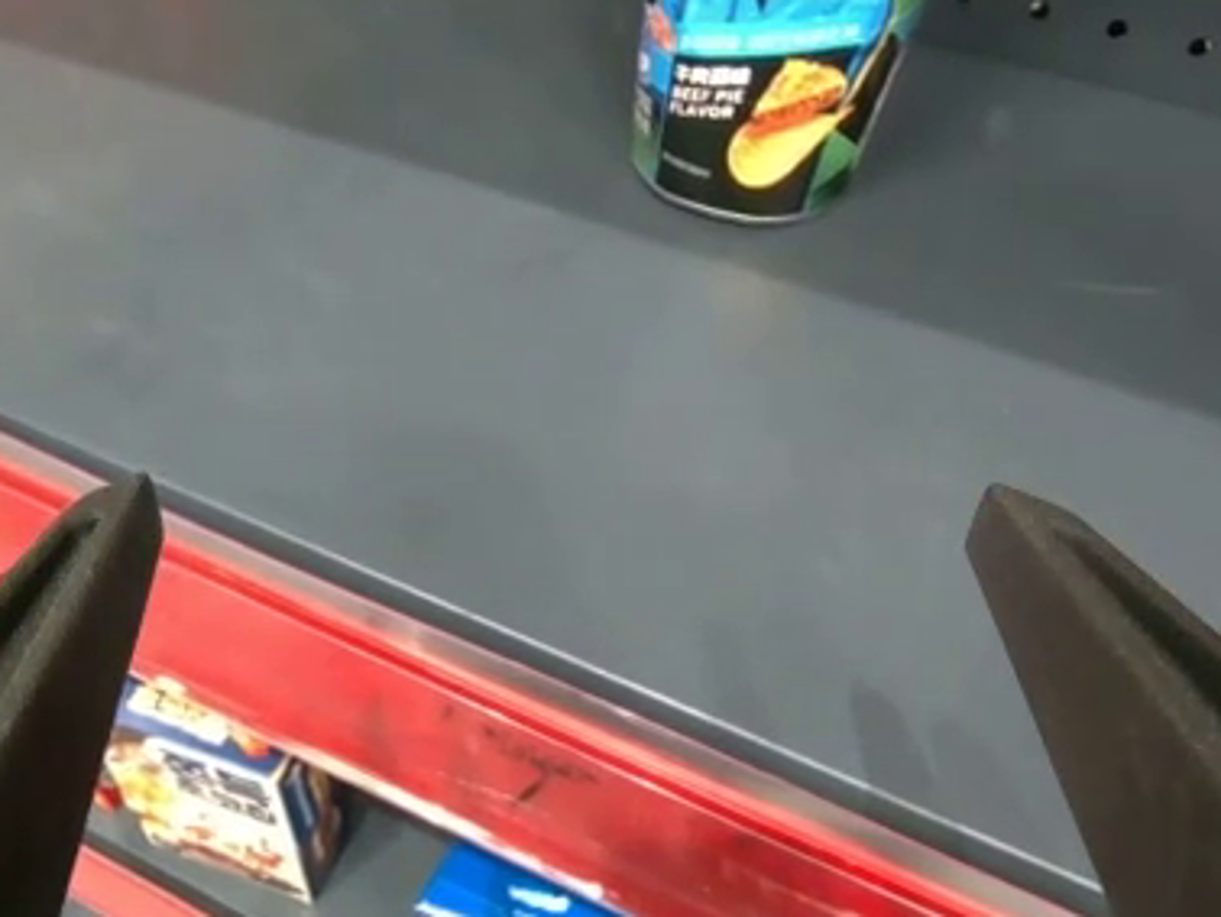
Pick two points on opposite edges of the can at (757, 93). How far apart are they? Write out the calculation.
Real span ≈ 7.0 cm
Edge pixels: (636, 93), (882, 93)
Span in the image = 882 − 636 = 246 px
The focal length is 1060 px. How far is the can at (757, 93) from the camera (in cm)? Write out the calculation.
Distance = focal length × real span / span in the image = 1060 × 7.0 / 246 = 30.2 cm
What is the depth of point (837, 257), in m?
0.33
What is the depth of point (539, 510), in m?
0.26
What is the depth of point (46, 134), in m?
0.34
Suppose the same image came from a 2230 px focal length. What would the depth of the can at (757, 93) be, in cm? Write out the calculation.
Distance = focal length × real span / span in the image = 2230 × 7.0 / 246 = 63.5 cm
